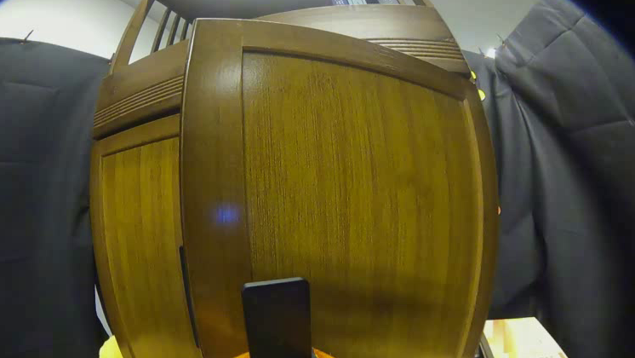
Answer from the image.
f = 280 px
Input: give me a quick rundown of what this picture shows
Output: A close wide-angle view of a brown wooden cabinet with panelled doors, with dark drapes on either side and a black piece poking up at the bottom edge.
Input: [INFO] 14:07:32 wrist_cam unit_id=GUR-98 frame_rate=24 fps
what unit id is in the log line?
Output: The unit id is GUR-98.
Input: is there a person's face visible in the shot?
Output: No, there's no face visible in the shot.
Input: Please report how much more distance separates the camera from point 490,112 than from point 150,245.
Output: By about 0.708 m.
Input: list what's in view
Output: A brown wooden cabinet with panelled doors, dark fabric hanging on both sides, a flat black piece at the bottom, and a pale boxy object at lower right.
